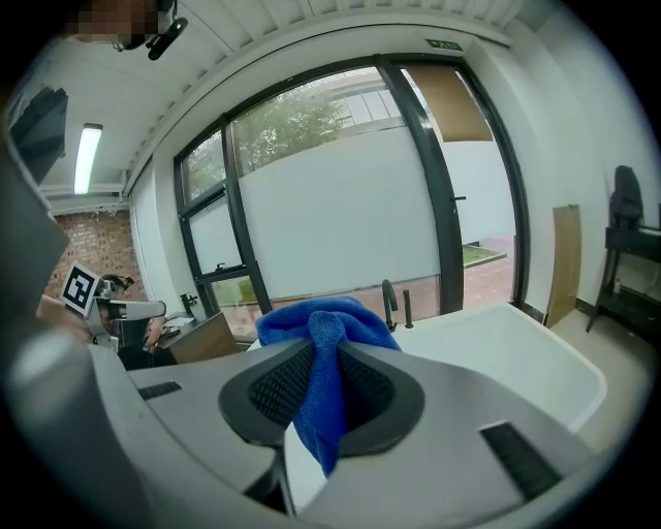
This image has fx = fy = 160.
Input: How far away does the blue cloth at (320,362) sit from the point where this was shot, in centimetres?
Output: 9.7 centimetres
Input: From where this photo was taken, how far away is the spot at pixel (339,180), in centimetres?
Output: 104.2 centimetres
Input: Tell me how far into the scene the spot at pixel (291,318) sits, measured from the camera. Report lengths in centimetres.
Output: 11.3 centimetres
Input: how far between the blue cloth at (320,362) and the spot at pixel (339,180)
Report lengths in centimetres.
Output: 115.5 centimetres
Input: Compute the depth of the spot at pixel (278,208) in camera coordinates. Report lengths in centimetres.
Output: 116.7 centimetres
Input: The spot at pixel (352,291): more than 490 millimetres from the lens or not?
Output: yes
